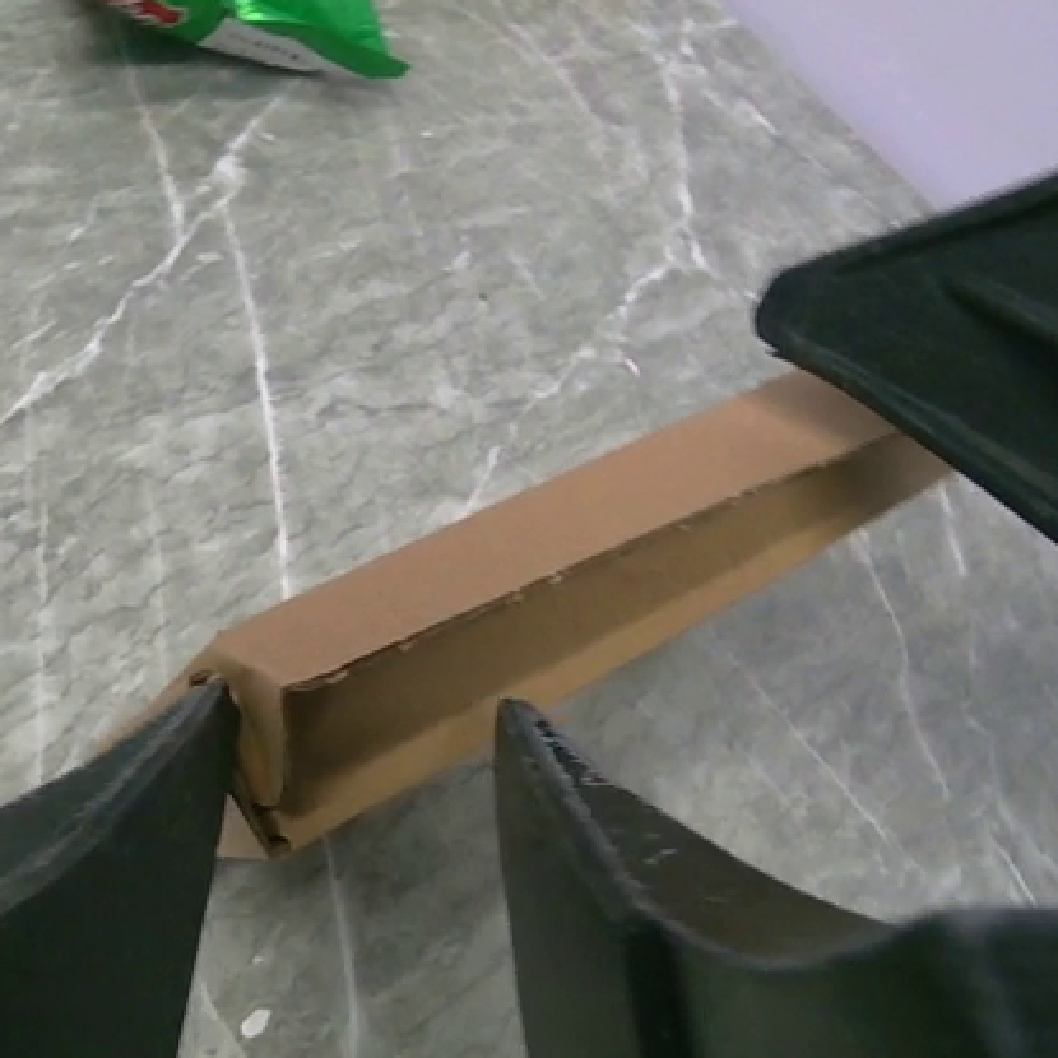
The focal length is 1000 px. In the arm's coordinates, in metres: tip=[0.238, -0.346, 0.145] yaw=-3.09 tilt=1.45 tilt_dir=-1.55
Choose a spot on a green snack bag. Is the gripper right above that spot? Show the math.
Green snack bag: at (299, 26)
Spot straight below the gripper: (339, 749)
Error right in the picture ≈ -0.017 m
Error up in the picture ≈ 0.364 m
Picture right, in the arm's axes = (cos(yaw), sin(yaw)) = (cos(-3.09), sin(-3.09)) = (-0.999, -0.052)
Picture up, in the arm's axes = (-sin(yaw), cos(yaw)) = (0.052, -0.999)
Move = error right × picture right + error up × picture up = -0.017 × (-0.999, -0.052) + 0.364 × (0.052, -0.999) = (0.036, -0.363) m
New position = tip + move = (0.238, -0.346) + (0.036, -0.363) = (0.274, -0.709) m
Distance to move = √(0.036² + (-0.363)²) = 0.365 m
Lined up (within 0.02 m)? 0.365 ≥ 0.02, so no
